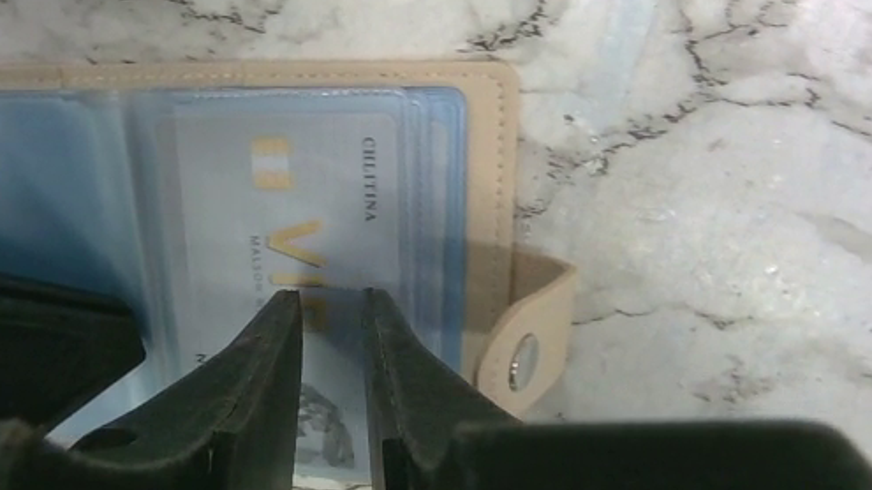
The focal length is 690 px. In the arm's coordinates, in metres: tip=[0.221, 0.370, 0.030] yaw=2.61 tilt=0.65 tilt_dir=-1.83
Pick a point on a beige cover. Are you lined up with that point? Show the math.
Beige cover: at (527, 318)
Where the gripper would land if lowered vertically: (337, 297)
Error right in the picture ≈ 0.040 m
Error up in the picture ≈ 0.009 m, after correcting for the viewing angle (in raw pixels, the point is below the landing spot)
Picture right, in the arm's axes = (cos(yaw), sin(yaw)) = (cos(2.61), sin(2.61)) = (-0.862, 0.507)
Picture up, in the arm's axes = (-sin(yaw), cos(yaw)) = (-0.507, -0.862)
Move = error right × picture right + error up × picture up = 0.040 × (-0.862, 0.507) + 0.009 × (-0.507, -0.862) = (-0.039, 0.013) m
New position = tip + move = (0.221, 0.370) + (-0.039, 0.013) = (0.182, 0.383) m
Distance to move = √((-0.039)² + 0.013²) = 0.041 m
Lined up (within 0.02 m)? 0.041 ≥ 0.02, so no
